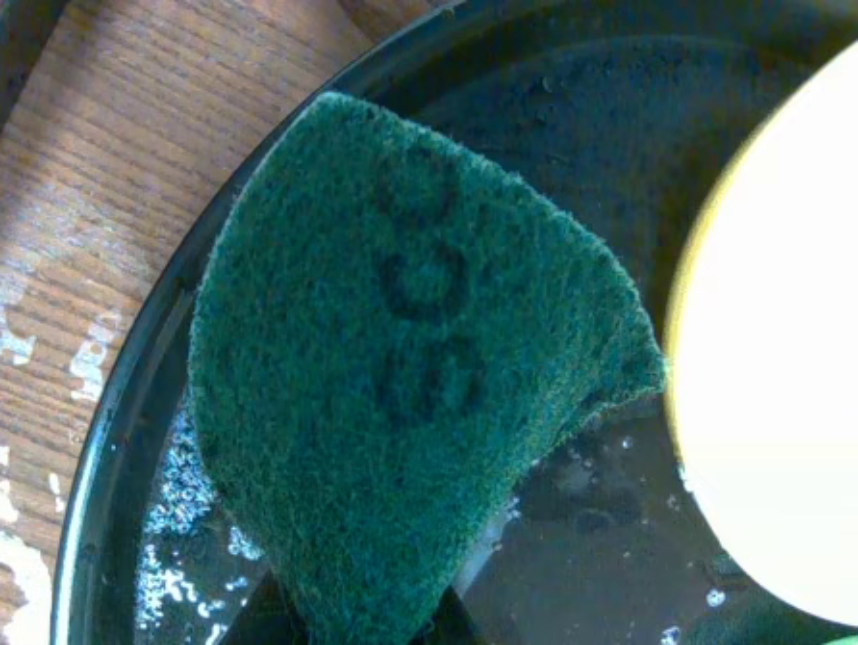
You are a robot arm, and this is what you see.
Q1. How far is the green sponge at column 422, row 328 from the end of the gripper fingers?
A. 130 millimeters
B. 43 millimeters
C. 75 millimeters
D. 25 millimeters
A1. B

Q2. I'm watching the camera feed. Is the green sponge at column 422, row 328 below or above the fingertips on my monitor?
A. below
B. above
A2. B

